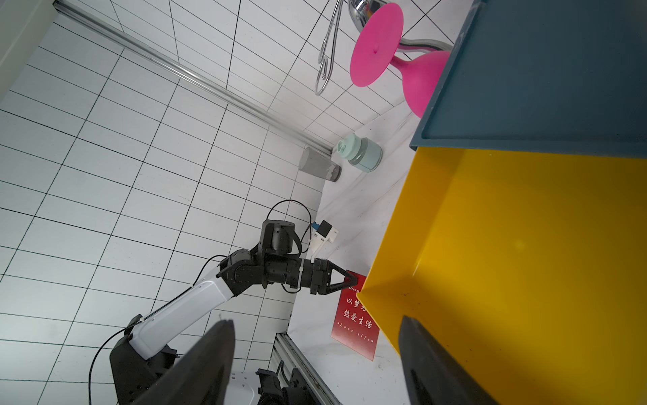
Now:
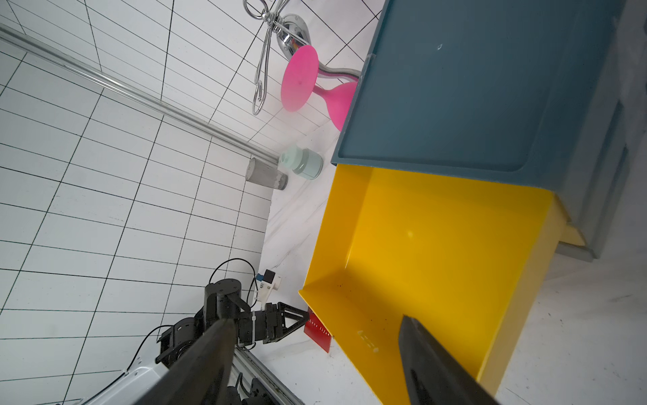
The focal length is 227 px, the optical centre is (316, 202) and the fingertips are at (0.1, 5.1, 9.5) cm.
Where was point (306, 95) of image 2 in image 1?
[380, 67]
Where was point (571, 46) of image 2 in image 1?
out of view
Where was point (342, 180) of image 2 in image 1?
[421, 168]
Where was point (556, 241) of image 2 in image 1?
out of view
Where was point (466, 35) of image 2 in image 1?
out of view
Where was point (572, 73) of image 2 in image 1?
out of view
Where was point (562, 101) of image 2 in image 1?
out of view
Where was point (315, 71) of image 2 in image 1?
[397, 35]
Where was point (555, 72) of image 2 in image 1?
out of view
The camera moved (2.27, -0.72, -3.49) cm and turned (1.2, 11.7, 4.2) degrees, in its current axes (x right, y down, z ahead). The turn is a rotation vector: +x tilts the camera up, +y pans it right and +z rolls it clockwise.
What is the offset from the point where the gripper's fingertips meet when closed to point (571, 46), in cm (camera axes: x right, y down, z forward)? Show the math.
Match in image 1: out of view, so can't triangulate
Estimated depth ≈ 11.7 cm
Right of the camera ≈ 13.3 cm
Down from the camera ≈ -7.5 cm
Offset = (right, down, depth) - fingertips = (13.3, -7.5, 11.7) - (0.1, 5.1, 9.5) = (13.2, -12.6, 2.2) cm
Is that point where the fingertips would close? no
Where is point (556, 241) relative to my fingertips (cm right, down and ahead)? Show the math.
Match in image 1: out of view, so can't triangulate
Estimated depth ≈ 13.9 cm
Right of the camera ≈ 14.8 cm
Down from the camera ≈ 2.2 cm
Offset = (right, down, depth) - fingertips = (14.8, 2.2, 13.9) - (0.1, 5.1, 9.5) = (14.7, -2.9, 4.4) cm
Is that point where the fingertips would close? no
